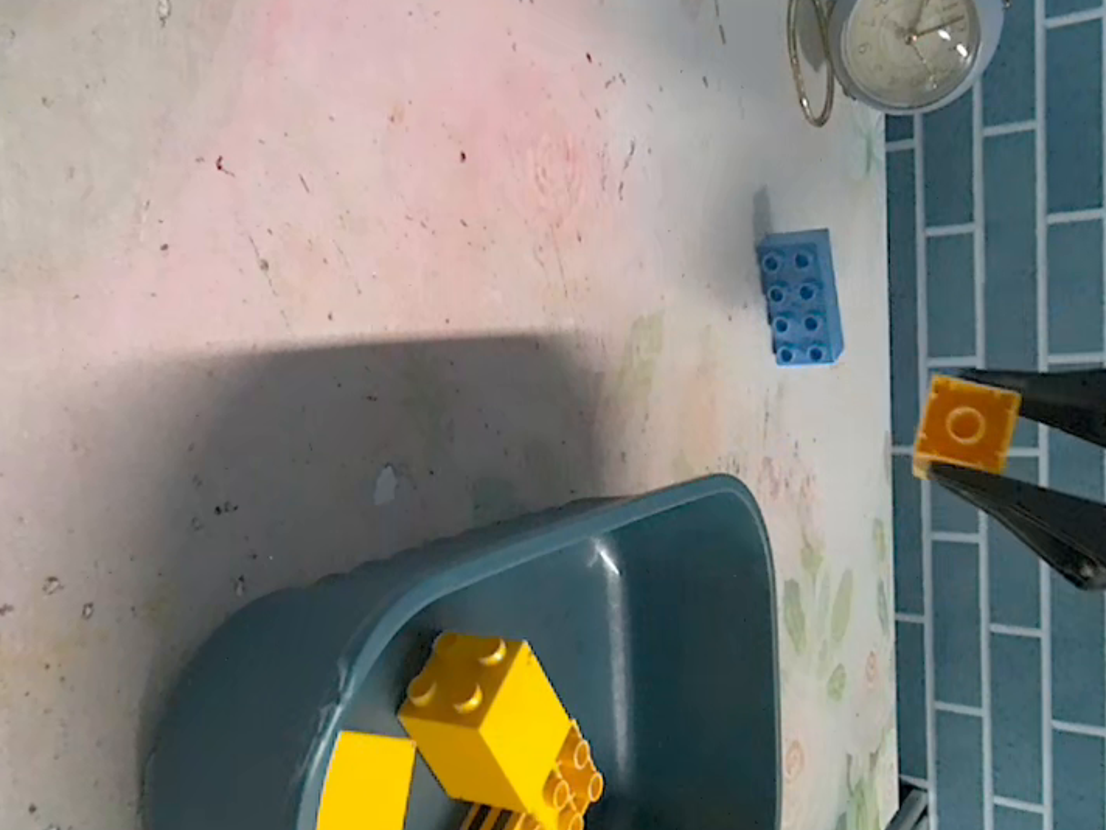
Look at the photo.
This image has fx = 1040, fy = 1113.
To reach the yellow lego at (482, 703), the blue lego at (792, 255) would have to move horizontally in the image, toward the left.
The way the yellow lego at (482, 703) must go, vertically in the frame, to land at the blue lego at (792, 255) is up.
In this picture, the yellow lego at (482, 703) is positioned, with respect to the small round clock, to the left.
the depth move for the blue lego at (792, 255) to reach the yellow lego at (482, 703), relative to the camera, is closer
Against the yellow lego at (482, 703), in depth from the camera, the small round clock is farther.
